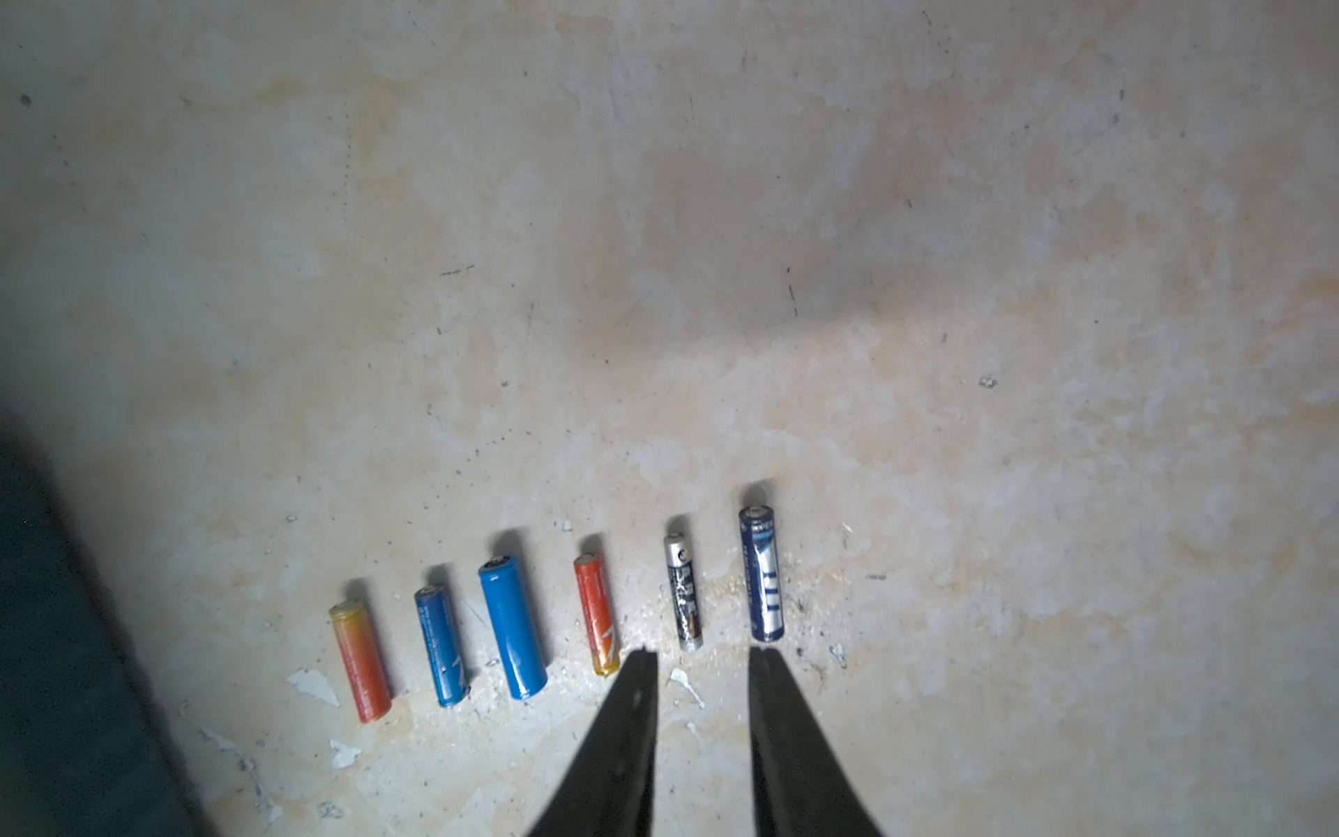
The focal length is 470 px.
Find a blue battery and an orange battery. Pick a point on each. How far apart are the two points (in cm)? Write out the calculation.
Blue battery: pixel (499, 573), depth ~ 17.1 cm
Orange battery: pixel (351, 620), depth ~ 17.2 cm
Difference in the image plane ~ 5.7 cm
Depth difference = 17.2 - 17.1 = 0.1 cm
Distance = sqrt(difference in the image plane**2 + depth difference**2) = sqrt(5.7**2 + 0.1**2) = 5.7 cm
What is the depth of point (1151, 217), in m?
0.188
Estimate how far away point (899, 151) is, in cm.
17.8
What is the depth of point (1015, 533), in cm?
19.7
